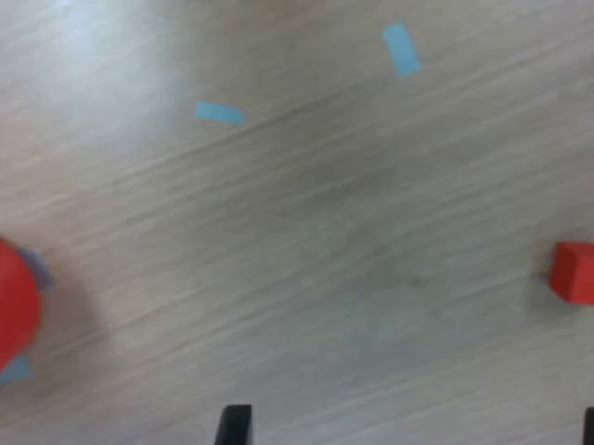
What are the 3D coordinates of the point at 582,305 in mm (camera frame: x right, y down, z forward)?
(154, 44, 308)

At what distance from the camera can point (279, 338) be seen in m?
0.313

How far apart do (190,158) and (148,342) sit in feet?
0.348

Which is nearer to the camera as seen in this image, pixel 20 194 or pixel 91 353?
pixel 20 194

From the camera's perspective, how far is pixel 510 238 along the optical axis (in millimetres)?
298

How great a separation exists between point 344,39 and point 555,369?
0.213 metres

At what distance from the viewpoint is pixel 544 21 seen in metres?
0.270

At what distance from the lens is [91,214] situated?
0.294m

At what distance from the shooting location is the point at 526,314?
12.19 inches

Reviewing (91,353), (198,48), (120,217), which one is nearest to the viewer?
(198,48)

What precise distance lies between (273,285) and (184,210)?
2.43 inches

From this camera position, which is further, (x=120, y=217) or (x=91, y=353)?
(x=91, y=353)

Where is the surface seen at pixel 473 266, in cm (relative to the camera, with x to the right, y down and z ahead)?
(9.4, 2.3, 30.2)

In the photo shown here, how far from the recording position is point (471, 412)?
0.325 metres

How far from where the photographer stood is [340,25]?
271mm

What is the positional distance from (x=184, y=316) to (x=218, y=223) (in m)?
0.056

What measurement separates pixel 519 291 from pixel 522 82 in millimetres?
109

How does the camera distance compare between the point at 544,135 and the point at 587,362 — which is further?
the point at 587,362

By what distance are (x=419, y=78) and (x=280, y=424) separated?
8.05 inches

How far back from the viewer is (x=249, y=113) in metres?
0.281

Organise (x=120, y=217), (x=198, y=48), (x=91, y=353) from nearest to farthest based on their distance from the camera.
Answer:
(x=198, y=48), (x=120, y=217), (x=91, y=353)

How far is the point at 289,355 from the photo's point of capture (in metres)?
0.316

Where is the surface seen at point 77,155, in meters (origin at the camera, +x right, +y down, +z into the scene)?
(-0.110, -0.035, 0.287)
